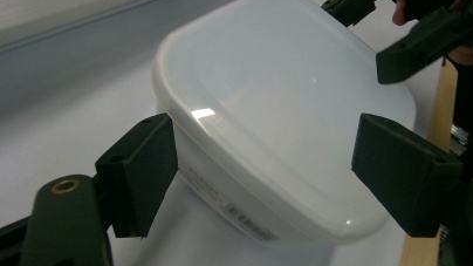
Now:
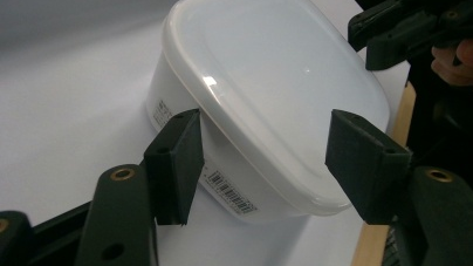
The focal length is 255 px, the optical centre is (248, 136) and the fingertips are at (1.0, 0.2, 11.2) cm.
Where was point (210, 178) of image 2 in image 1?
[226, 209]
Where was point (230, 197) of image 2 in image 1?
[250, 227]
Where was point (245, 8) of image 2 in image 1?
[236, 28]
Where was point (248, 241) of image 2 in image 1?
out of view
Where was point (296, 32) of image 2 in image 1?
[296, 40]
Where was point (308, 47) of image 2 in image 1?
[311, 53]
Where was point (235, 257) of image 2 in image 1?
out of view
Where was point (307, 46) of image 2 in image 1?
[309, 52]
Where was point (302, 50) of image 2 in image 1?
[304, 59]
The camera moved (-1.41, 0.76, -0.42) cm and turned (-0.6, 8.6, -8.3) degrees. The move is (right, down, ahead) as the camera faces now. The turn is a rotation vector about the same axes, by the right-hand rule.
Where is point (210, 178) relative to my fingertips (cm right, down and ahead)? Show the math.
Match in image 1: (226, 209)
Lens distortion: small
With the camera's turn undone = (226, 209) rotated by (0.6, -8.6, 8.3) degrees = (176, 201)
Parallax in x = 176 − 210 = -34 px
Pixels from centre = 176 − 248 = -72 px
Depth = (focal length × move right − pixels from centre × move ahead) / parallax = (255 × (-1.41) − (-72) × (-0.42)) / (-34) = (-359.55 − 30.24) / (-34) = -389.79 / (-34) = 11.5 cm
Right of the camera = (x − centre x) × depth / focal length = (210 − 248) × 11.5 / 255 = -1.7 cm
Down from the camera = (y − centre y) × depth / focal length = (178 − 136) × 11.5 / 255 = 1.9 cm
From the fingertips = (right, down, depth) − fingertips = (-1.7, 1.9, 11.5) − (1.0, 0.2, 11.2) = (-2.7, 1.7, 0.3) cm
Is that point where the fingertips would close? maybe
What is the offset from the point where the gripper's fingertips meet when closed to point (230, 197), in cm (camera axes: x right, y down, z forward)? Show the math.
Match in image 1: (250, 227)
Lens distortion: small
With the camera's turn undone = (250, 227) rotated by (0.6, -8.6, 8.3) degrees = (198, 222)
Parallax in x = 198 − 230 = -32 px
Pixels from centre = 198 − 248 = -50 px
Depth = (focal length × move right − pixels from centre × move ahead) / parallax = (255 × (-1.41) − (-50) × (-0.42)) / (-32) = (-359.55 − 21) / (-32) = -380.55 / (-32) = 11.9 cm
Right of the camera = (x − centre x) × depth / focal length = (230 − 248) × 11.9 / 255 = -0.8 cm
Down from the camera = (y − centre y) × depth / focal length = (197 − 136) × 11.9 / 255 = 2.8 cm
From the fingertips = (right, down, depth) − fingertips = (-0.8, 2.8, 11.9) − (1.0, 0.2, 11.2) = (-1.8, 2.6, 0.7) cm
Is that point where the fingertips would close? no
